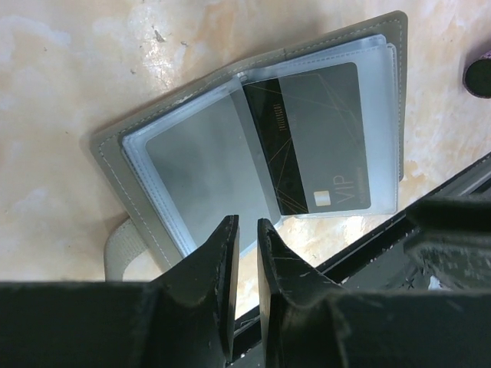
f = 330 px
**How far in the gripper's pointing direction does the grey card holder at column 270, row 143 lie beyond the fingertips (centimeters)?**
4.7cm

